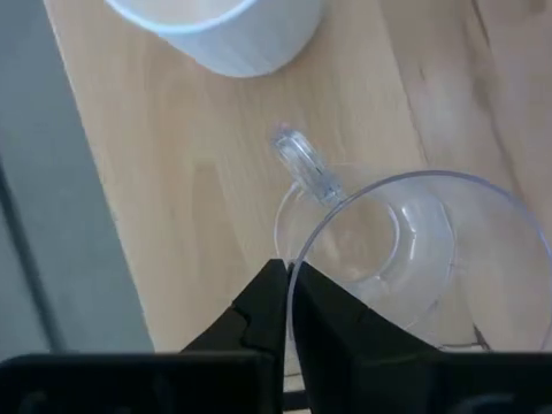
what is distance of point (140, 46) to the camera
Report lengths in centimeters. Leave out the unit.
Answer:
23.0
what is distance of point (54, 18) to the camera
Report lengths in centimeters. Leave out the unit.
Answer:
24.2
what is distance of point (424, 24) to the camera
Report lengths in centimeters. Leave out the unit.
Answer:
33.0
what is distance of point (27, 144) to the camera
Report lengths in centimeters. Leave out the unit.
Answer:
143.1
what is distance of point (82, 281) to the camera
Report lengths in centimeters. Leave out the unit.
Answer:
144.8
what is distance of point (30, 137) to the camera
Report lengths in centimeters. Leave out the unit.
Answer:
142.3
